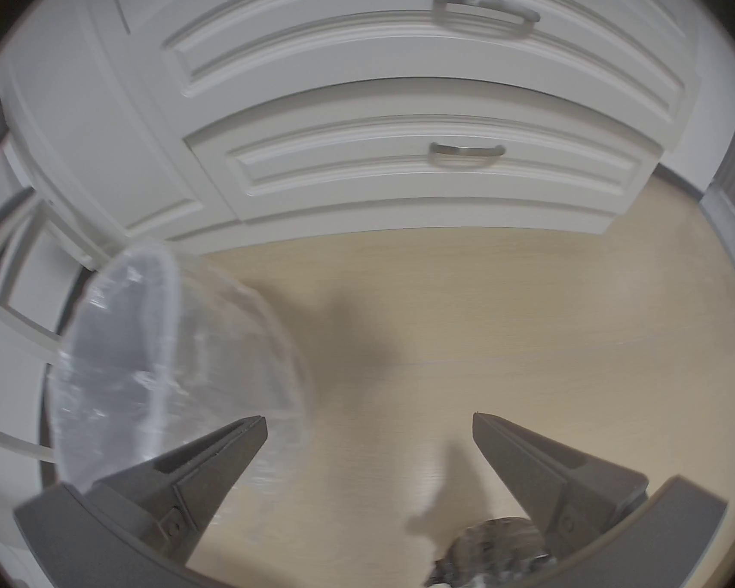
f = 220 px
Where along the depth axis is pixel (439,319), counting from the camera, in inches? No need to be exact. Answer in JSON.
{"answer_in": 13}
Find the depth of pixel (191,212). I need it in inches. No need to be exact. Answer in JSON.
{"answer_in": 14}
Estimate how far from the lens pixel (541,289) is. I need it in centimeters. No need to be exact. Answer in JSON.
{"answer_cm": 33}
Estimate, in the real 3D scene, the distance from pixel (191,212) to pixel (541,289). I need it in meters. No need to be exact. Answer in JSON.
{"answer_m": 0.66}
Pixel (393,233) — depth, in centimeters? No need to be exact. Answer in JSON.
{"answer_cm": 42}
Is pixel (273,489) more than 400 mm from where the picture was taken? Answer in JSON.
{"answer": false}
